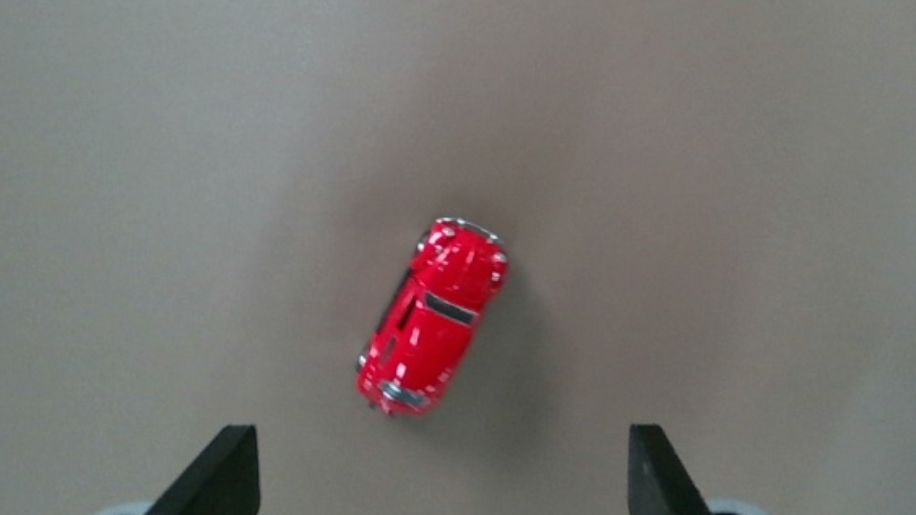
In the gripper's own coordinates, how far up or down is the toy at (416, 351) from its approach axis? down: 2.1 cm
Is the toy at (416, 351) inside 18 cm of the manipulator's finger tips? yep
